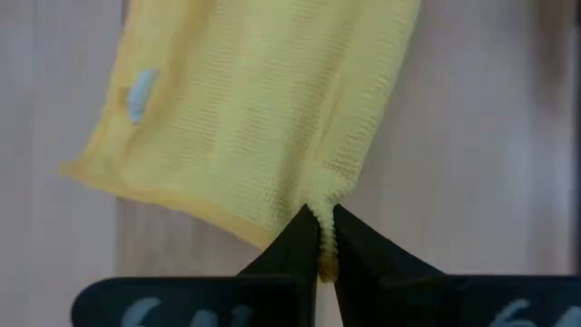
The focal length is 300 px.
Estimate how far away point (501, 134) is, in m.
0.14
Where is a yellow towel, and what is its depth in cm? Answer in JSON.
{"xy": [245, 144], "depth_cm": 13.1}
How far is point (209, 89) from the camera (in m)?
0.14
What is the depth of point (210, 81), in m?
0.14
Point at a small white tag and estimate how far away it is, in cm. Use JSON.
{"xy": [138, 96], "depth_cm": 13.7}
